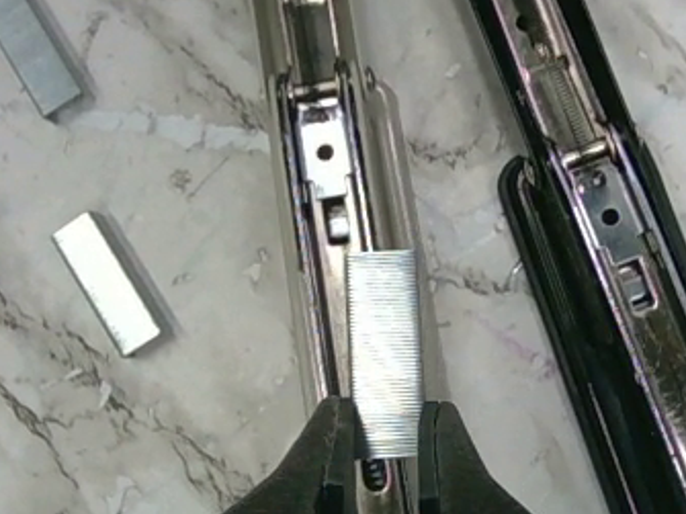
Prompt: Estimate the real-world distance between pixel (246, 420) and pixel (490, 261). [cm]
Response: 7.3 cm.

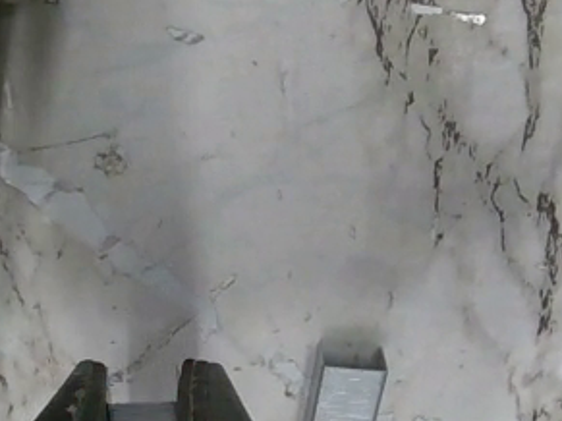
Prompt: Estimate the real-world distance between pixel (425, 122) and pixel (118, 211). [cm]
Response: 5.5 cm.

